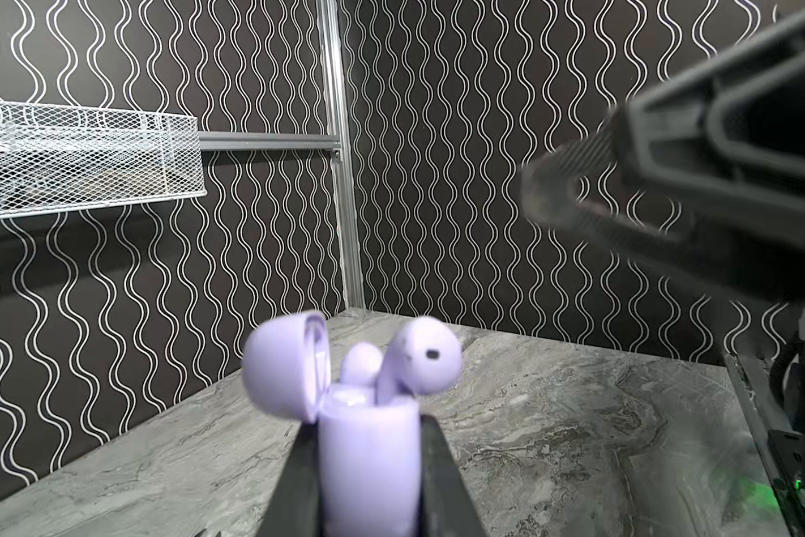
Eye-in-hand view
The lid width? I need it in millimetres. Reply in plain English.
19 mm or so.
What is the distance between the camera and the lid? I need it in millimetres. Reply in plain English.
77 mm, roughly.
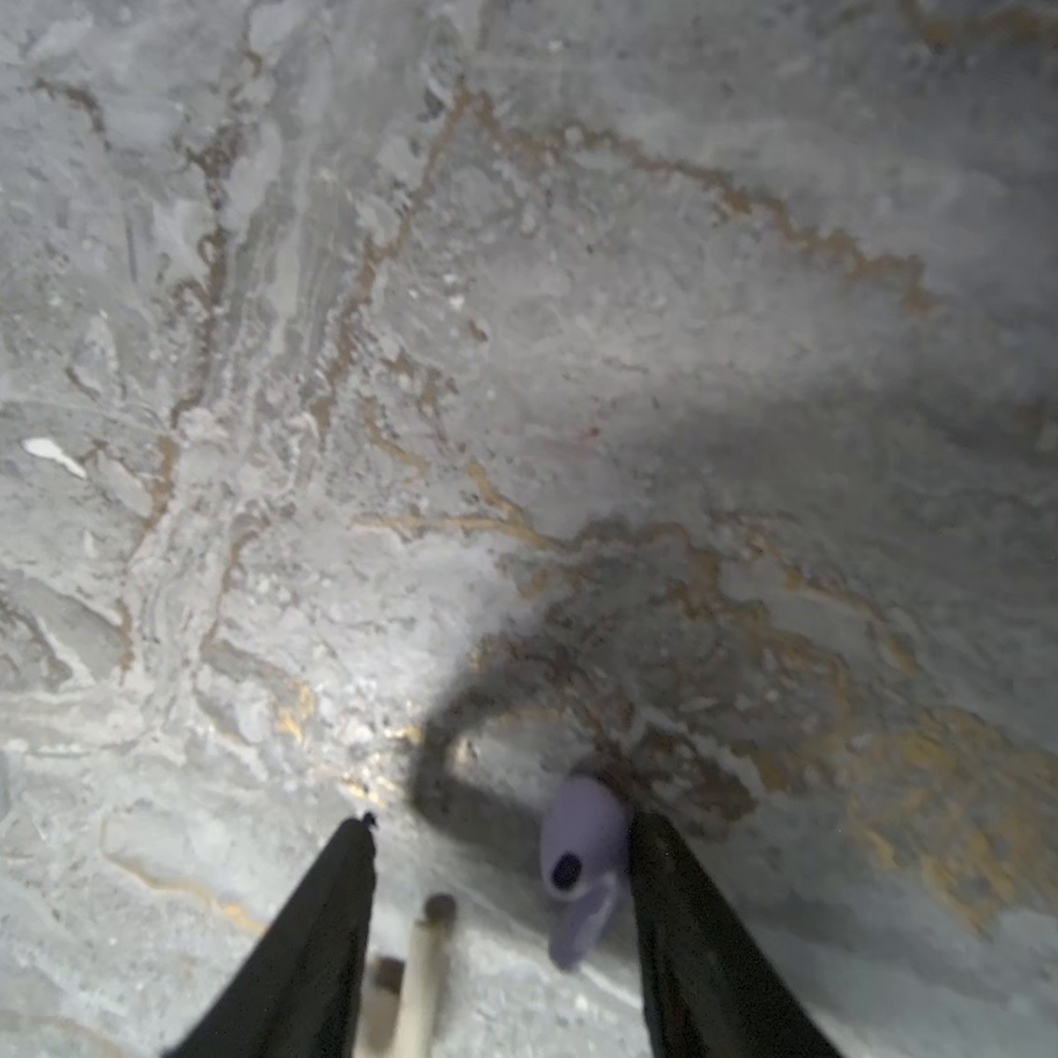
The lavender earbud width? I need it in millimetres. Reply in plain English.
14 mm or so.
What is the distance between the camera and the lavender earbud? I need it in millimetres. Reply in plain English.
94 mm, roughly.
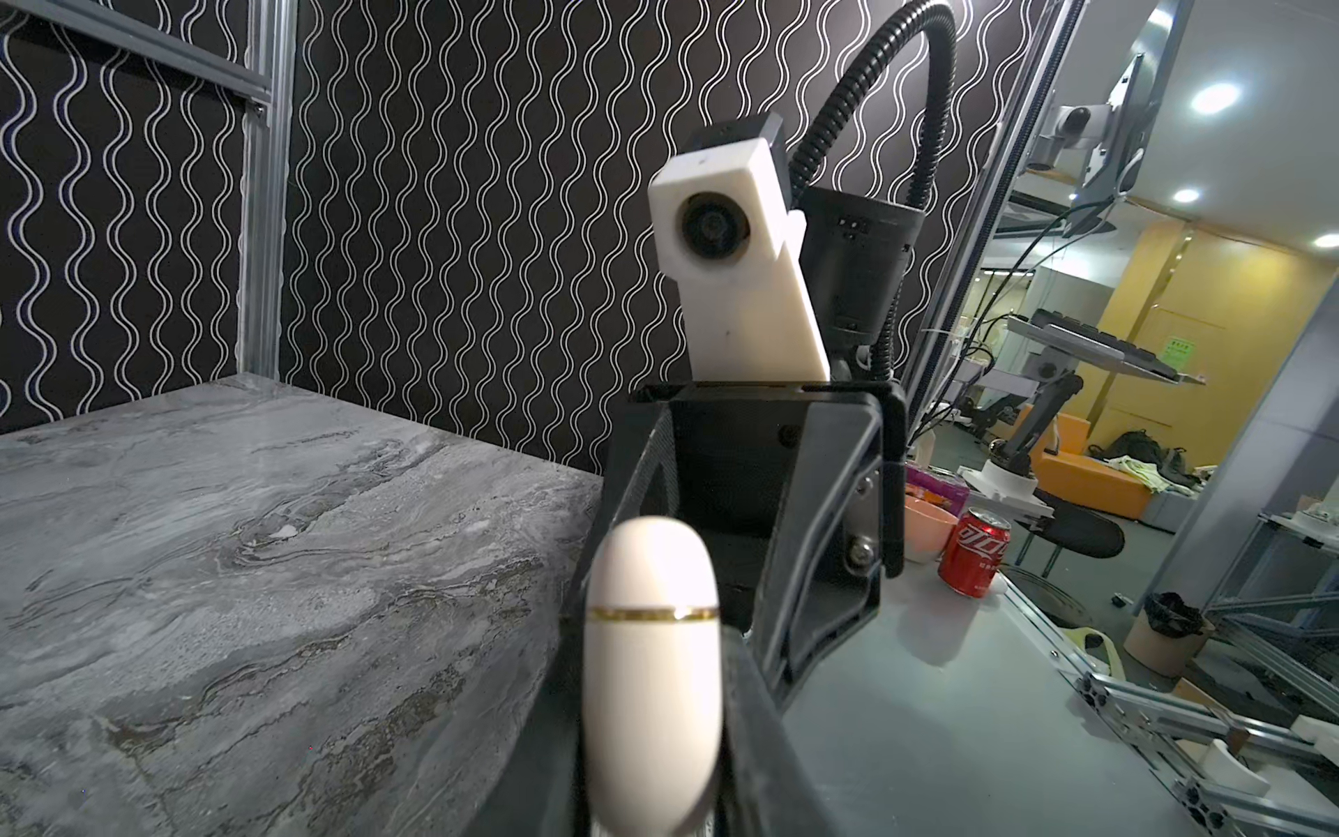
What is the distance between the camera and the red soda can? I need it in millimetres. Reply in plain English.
681 mm, roughly.
